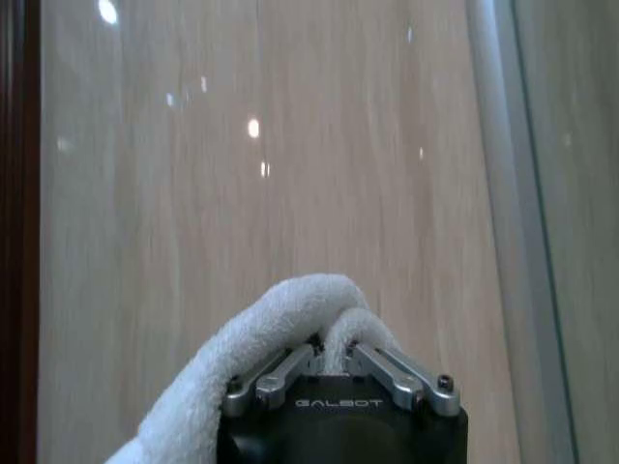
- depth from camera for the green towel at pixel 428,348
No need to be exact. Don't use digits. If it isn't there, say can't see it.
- can't see it
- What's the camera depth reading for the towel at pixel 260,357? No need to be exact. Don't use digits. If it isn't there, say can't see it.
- five inches
